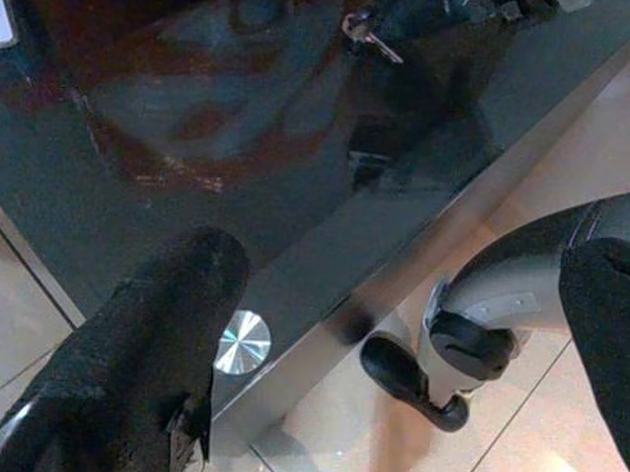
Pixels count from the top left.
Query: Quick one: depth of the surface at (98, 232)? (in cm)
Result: Looks like 23.7 centimetres.
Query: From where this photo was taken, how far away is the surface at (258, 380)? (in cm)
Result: It's 21.9 centimetres away.
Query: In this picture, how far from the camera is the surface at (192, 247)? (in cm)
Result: Its depth is about 8.9 centimetres.
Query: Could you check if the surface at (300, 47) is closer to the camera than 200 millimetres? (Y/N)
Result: N
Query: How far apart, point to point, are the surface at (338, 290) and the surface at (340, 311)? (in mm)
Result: It's about 20 millimetres.
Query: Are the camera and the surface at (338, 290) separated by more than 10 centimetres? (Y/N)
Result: Y
